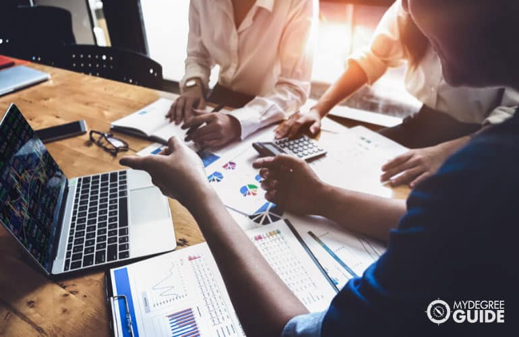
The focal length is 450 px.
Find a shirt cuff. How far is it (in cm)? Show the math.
Location: (369, 65)
Edges: (354, 53), (381, 75)
Apparent size = √((381 - 354)² + (75 - 53)²) = 35 px
Real size ≈ 11.0 cm
Depth = focal length × real size / apparent size = 450 × 11.0 / 35 = 141.4 cm
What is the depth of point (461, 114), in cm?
129.7
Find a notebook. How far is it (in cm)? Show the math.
Location: (151, 123)
Edges: (112, 122), (209, 110)
Apparent size = √((209 - 112)² + (122 - 110)²) = 98 px
Real size ≈ 26.8 cm
Depth = focal length × real size / apparent size = 450 × 26.8 / 98 = 123.1 cm
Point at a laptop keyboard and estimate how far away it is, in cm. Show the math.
Location: (99, 221)
Edges: (88, 266), (110, 172)
Apparent size = √((110 - 88)² + (266 - 172)²) = 97 px
Real size ≈ 19.3 cm
Depth = focal length × real size / apparent size = 450 × 19.3 / 97 = 89.5 cm
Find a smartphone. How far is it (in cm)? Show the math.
Location: (62, 131)
Edges: (38, 136), (85, 126)
Apparent size = √((85 - 38)² + (136 - 126)²) = 48 px
Real size ≈ 13.2 cm
Depth = focal length × real size / apparent size = 450 × 13.2 / 48 = 123.8 cm
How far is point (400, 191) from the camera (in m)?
0.974
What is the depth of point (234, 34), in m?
1.495
